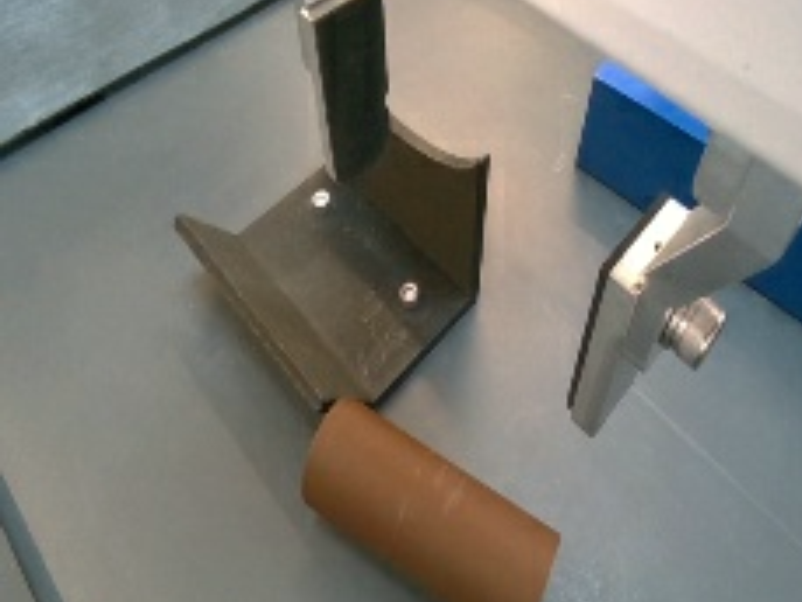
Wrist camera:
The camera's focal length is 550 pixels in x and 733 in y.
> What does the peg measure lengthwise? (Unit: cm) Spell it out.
Ten centimetres
